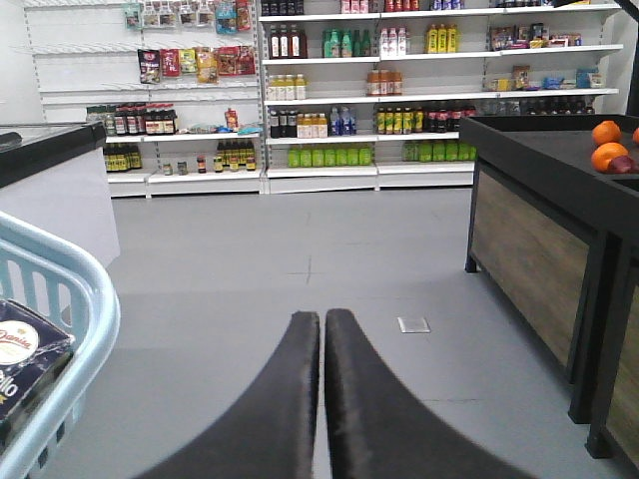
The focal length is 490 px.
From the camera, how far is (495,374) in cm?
166.1

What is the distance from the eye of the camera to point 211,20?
12.746 feet

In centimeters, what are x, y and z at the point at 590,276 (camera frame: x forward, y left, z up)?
(130.8, -71.8, -14.2)

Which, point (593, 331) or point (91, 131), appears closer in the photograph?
point (593, 331)

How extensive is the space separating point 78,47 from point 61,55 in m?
0.165

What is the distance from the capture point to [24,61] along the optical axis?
3889mm

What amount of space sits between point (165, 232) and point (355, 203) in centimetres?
135.1

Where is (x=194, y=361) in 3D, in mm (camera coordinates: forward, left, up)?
(1795, 443, -503)

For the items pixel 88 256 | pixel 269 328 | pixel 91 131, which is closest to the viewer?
pixel 88 256

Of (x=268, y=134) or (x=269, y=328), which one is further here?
(x=268, y=134)

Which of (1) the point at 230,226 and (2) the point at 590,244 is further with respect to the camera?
(1) the point at 230,226

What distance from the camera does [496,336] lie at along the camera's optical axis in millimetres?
1876

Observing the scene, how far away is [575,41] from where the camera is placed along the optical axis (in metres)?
3.674

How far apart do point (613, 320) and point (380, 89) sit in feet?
9.739

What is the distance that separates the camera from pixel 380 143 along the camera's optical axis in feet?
13.503

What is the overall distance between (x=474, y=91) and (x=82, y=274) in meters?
4.151

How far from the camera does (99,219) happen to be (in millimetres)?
1767

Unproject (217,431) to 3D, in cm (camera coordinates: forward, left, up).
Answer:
(7.0, 1.4, -2.9)

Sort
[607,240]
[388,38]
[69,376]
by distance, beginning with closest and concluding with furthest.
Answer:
[69,376]
[607,240]
[388,38]

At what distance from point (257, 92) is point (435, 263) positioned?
2.269 meters

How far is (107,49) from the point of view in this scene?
3.945 m

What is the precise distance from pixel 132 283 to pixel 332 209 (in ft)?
5.016

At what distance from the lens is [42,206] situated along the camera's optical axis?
140.9cm
